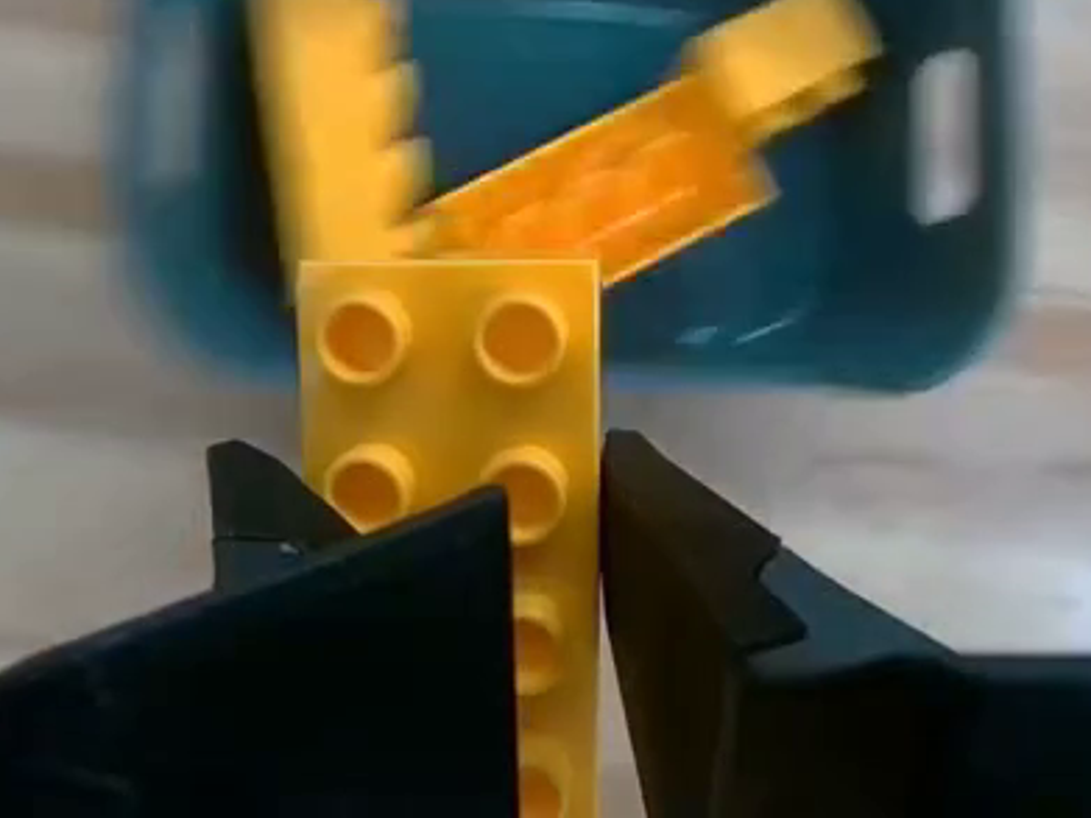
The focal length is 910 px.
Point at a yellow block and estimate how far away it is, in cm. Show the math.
Location: (648, 177)
Edge pixels: (564, 139), (632, 276)
Size in the image = sqrt((632 - 564)^2 + (276 - 139)^2) = 153 px
True size ≈ 3.1 cm
Depth = focal length * true size / size in the image = 910 * 3.1 / 153 = 18.4 cm
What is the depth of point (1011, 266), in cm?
16.8
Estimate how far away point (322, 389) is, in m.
0.099
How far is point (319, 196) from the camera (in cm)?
16.9
